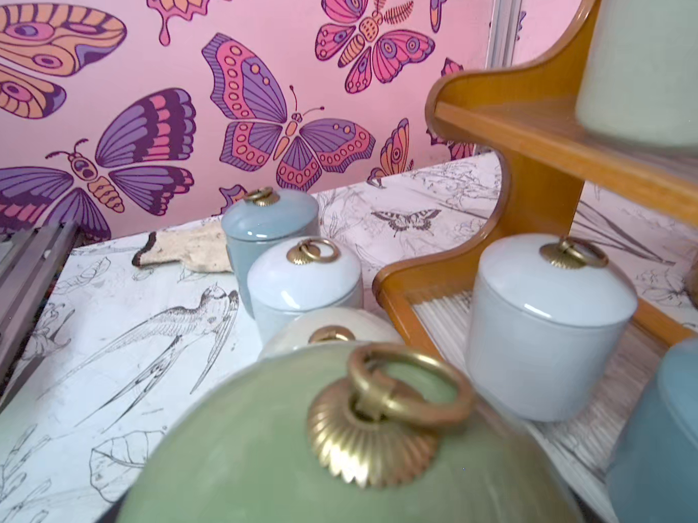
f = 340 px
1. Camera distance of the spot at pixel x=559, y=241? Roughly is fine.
Approx. 19 cm
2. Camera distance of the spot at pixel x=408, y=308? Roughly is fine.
Approx. 28 cm
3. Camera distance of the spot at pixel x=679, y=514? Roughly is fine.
Approx. 14 cm
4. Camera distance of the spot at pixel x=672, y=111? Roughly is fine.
Approx. 13 cm
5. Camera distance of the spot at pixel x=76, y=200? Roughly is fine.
Approx. 47 cm
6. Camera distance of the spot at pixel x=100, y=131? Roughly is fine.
Approx. 44 cm
